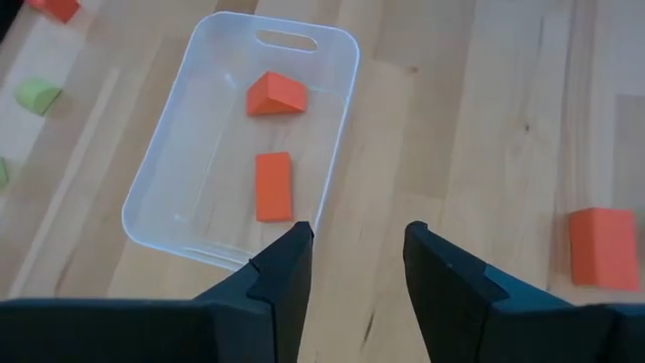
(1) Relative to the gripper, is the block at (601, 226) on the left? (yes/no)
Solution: no
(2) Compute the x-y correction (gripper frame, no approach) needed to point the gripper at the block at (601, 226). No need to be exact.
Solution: right by 21 centimeters and down by 6 centimeters
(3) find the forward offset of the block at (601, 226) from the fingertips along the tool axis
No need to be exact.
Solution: 13 centimeters
